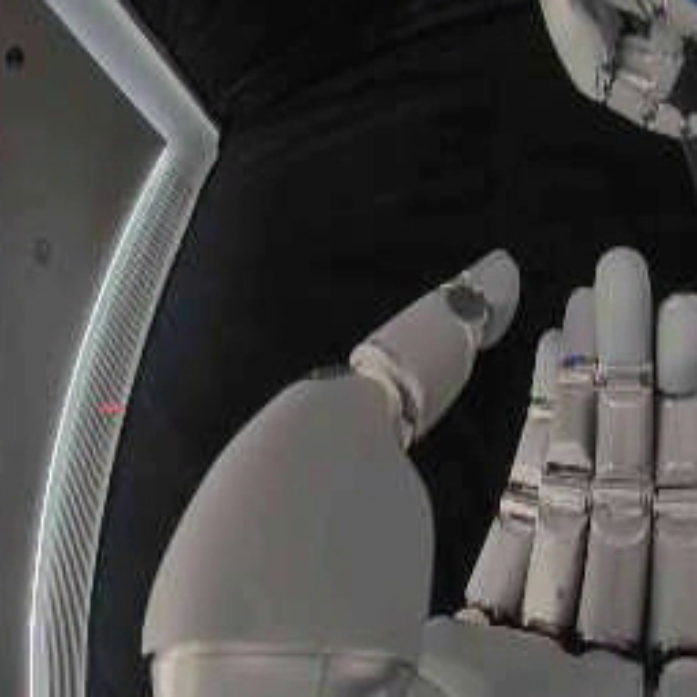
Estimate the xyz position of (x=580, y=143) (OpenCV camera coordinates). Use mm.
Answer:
(499, -396, 697)

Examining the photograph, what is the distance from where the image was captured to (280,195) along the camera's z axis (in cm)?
127.5

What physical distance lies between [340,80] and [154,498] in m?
1.375

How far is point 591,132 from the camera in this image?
2.268 feet

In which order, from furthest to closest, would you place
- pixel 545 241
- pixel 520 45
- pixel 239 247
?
1. pixel 239 247
2. pixel 520 45
3. pixel 545 241

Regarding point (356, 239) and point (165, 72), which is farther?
point (165, 72)

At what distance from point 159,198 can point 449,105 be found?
1.240 metres

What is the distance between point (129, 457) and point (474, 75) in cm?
150.5

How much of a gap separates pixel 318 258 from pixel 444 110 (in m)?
0.495

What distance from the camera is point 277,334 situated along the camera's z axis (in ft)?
3.258

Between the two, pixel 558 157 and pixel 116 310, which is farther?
pixel 116 310

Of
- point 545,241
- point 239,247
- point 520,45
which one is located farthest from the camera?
point 239,247

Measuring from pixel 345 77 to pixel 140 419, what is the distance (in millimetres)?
1277

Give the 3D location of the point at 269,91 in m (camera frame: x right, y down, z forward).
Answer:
(-0.408, -0.953, 1.636)

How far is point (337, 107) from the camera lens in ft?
4.345

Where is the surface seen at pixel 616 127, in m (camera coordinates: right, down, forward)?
(0.570, -0.430, 0.649)

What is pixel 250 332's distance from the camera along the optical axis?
1.065 m

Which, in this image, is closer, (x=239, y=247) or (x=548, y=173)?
(x=548, y=173)

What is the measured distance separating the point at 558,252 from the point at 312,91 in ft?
4.192

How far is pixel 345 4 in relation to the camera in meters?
1.285

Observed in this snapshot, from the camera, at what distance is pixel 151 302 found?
4.949 ft

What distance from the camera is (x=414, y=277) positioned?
0.812m

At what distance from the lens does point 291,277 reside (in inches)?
41.49
